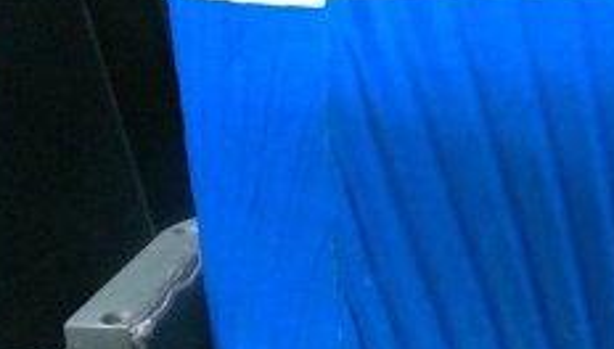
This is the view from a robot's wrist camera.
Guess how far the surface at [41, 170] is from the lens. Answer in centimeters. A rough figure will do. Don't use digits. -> one hundred twelve centimetres
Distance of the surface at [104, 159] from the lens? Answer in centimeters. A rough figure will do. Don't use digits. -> one hundred twenty-two centimetres
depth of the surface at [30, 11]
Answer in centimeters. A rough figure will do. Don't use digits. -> one hundred nine centimetres
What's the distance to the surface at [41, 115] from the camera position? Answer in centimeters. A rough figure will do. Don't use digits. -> one hundred twelve centimetres
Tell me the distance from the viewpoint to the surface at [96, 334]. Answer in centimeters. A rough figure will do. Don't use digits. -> seven centimetres
